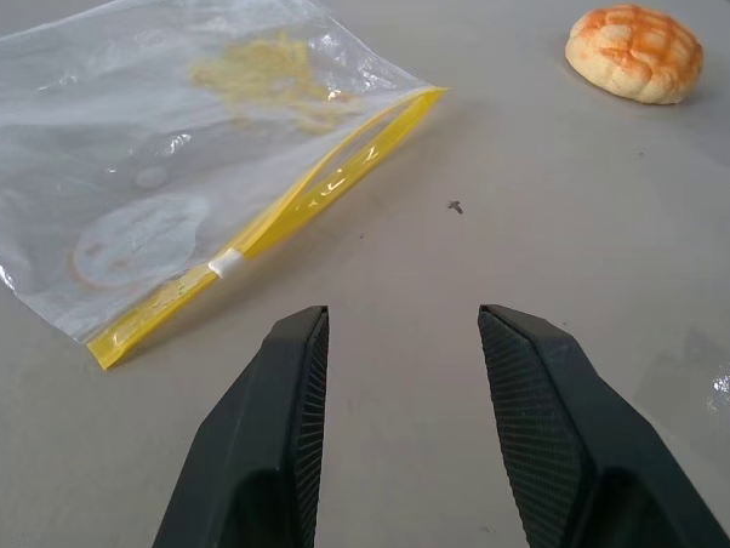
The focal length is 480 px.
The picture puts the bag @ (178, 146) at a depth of 222 mm.
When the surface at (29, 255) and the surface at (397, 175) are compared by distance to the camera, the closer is the surface at (29, 255).
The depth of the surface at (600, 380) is 69 mm.
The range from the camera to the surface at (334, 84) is 269 mm.
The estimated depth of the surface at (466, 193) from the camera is 245 mm.
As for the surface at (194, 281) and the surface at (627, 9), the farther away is the surface at (627, 9).
